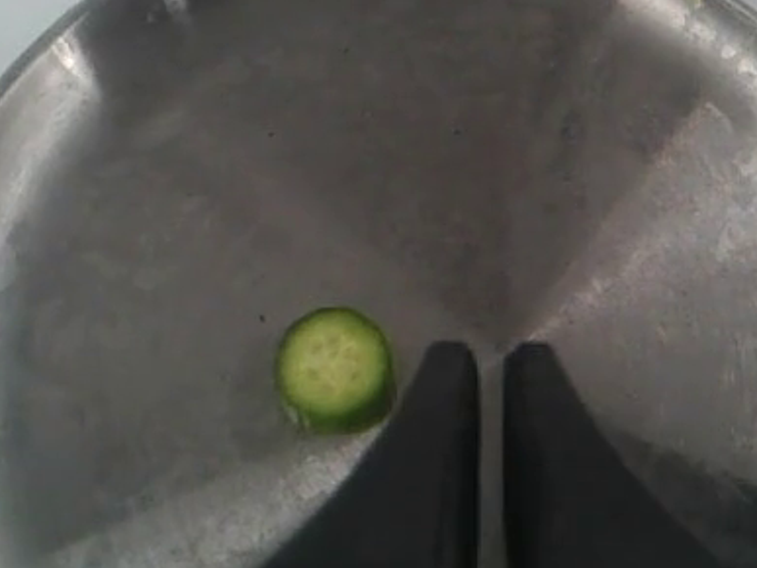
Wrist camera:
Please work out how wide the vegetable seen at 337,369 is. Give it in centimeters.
Approx. 2.6 cm
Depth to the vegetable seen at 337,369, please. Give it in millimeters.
Approx. 215 mm
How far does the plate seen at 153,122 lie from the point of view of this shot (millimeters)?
Approx. 235 mm
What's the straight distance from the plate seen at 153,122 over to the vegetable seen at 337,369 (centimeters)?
Approx. 7.6 cm
